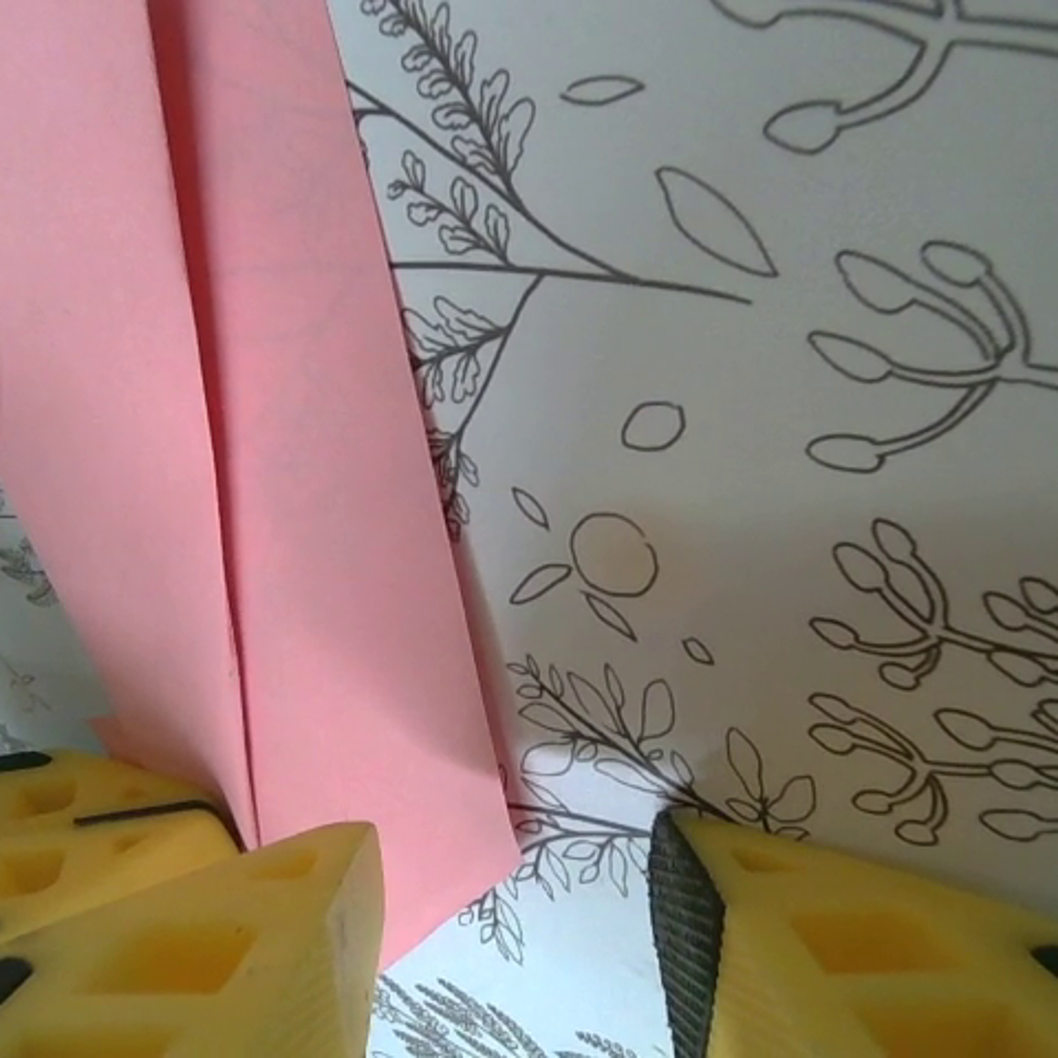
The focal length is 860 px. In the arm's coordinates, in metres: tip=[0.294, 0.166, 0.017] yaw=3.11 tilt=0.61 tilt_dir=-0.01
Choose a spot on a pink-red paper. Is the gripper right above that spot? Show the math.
Pink-red paper: at (122, 192)
Where the gripper would land: (564, 809)
Gap right in the image ≈ -0.060 m
Gap up in the image ≈ 0.065 m
Image right, in the arm's axes = (cos(yaw), sin(yaw)) = (cos(3.11), sin(3.11)) = (-1.000, 0.032)
Image up, in the arm's axes = (-sin(yaw), cos(yaw)) = (-0.032, -1.000)
Move = gap right · image right + gap up · image up = -0.060 · (-1.000, 0.032) + 0.065 · (-0.032, -1.000) = (0.058, -0.067) m
Goal = tip + move = (0.294, 0.166) + (0.058, -0.067) = (0.352, 0.099) m
Length of the move = √(0.058² + (-0.067)²) = 0.089 m
Lined up (within 0.02 m)? 0.089 ≥ 0.02, so no
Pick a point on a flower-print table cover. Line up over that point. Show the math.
Flower-print table cover: at (807, 309)
Where the gripper would land: (564, 809)
Gap right in the image ≈ 0.020 m
Gap up in the image ≈ 0.059 m
Image right, in the arm's axes = (cos(yaw), sin(yaw)) = (cos(3.11), sin(3.11)) = (-1.000, 0.032)
Image up, in the arm's axes = (-sin(yaw), cos(yaw)) = (-0.032, -1.000)
Move = gap right · image right + gap up · image up = 0.020 · (-1.000, 0.032) + 0.059 · (-0.032, -1.000) = (-0.022, -0.058) m
Goal = tip + move = (0.294, 0.166) + (-0.022, -0.058) = (0.272, 0.108) m
Length of the move = √((-0.022)² + (-0.058)²) = 0.062 m
Lined up already (within 0.02 m)? 0.062 ≥ 0.02, so no
